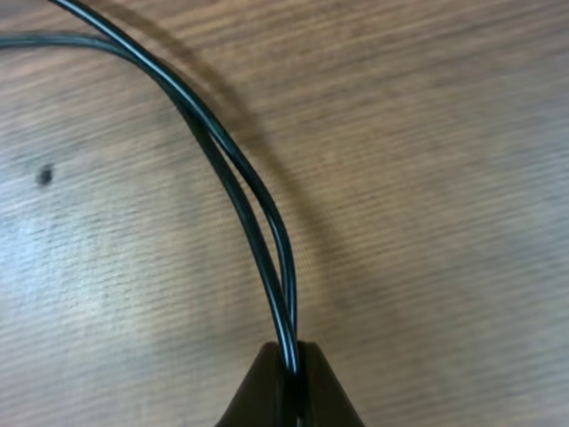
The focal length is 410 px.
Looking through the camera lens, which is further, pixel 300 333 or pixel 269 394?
pixel 300 333

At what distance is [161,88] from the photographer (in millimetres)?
110

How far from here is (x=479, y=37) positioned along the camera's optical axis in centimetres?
10.7

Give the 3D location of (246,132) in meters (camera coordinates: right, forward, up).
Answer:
(-0.010, 0.110, 0.022)

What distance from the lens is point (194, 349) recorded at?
0.112 meters

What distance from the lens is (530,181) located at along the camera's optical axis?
4.22 inches

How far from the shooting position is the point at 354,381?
110 millimetres

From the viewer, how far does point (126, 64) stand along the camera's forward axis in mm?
111

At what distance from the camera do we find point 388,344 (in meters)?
0.109

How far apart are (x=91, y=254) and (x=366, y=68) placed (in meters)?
0.090

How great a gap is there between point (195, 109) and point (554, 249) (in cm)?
10.2

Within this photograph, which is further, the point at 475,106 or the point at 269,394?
the point at 475,106

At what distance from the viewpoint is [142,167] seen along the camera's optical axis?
11.1cm

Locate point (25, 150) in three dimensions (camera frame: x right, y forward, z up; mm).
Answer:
(-71, 112, 17)

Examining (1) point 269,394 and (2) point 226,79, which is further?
(2) point 226,79

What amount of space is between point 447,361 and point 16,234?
123mm
